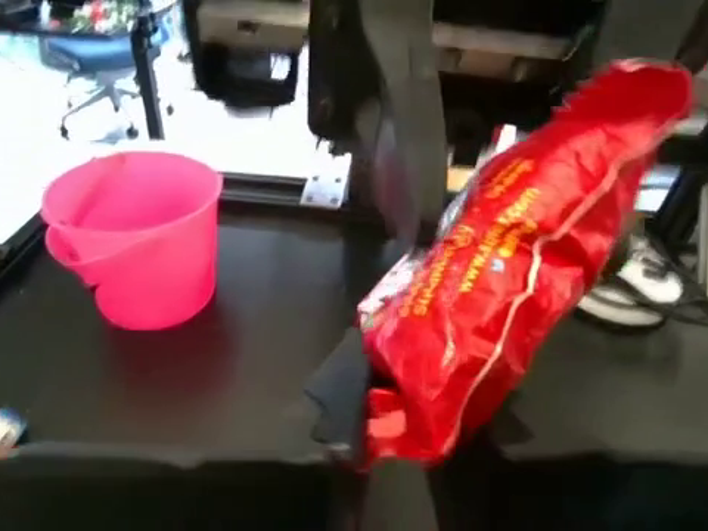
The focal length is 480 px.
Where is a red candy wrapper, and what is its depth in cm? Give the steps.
Location: (505, 273)
Edge pixels: (461, 211), (575, 303)
Apparent size = sqrt((575 - 461)**2 + (303 - 211)**2) = 146 px
Real size ~ 2.3 cm
Depth = focal length * real size / apparent size = 480 * 2.3 / 146 = 7.6 cm
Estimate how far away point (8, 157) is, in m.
2.42
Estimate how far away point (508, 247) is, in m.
0.07
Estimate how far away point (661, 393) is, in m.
0.40
